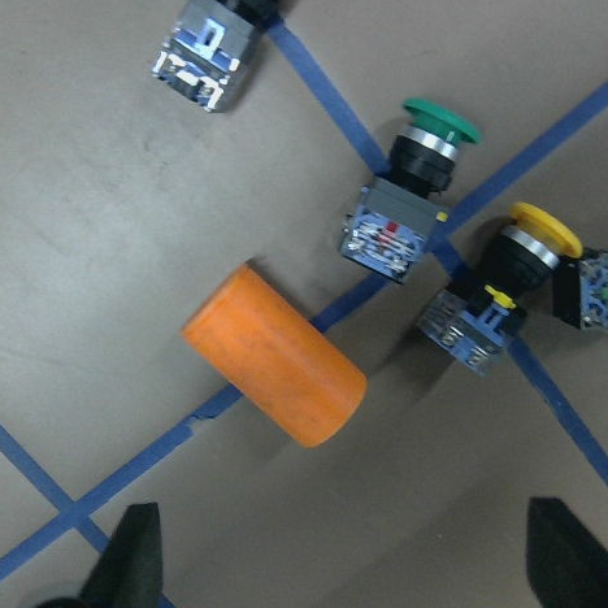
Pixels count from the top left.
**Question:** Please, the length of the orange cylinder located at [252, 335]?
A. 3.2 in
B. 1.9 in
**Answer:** A

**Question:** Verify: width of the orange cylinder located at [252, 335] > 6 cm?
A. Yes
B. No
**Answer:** B

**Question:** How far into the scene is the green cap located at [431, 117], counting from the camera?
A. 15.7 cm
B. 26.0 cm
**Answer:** B

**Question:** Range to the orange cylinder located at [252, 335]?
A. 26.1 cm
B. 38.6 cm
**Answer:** A

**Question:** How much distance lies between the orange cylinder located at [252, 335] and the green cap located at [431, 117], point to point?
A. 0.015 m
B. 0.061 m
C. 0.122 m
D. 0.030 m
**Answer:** C

